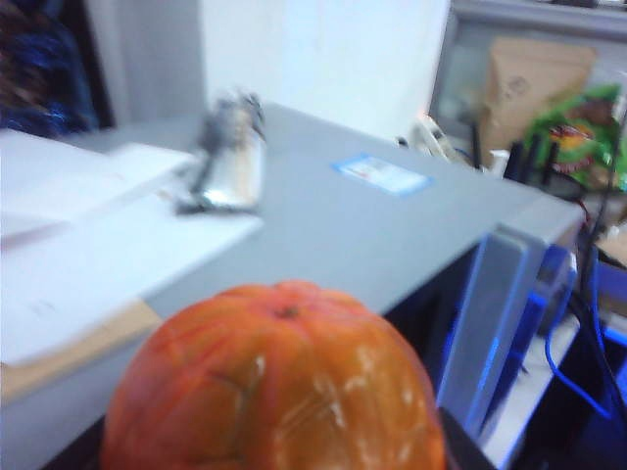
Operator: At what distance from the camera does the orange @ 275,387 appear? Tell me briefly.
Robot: Maybe 7.0 cm.
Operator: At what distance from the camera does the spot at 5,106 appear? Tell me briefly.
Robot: Maybe 41.9 cm.
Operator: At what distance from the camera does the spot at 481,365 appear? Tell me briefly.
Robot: Maybe 31.2 cm.
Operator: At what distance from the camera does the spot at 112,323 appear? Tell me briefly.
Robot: Maybe 16.8 cm.
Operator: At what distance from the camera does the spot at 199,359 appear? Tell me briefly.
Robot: Maybe 7.5 cm.
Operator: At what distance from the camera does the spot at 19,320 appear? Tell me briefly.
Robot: Maybe 16.4 cm.
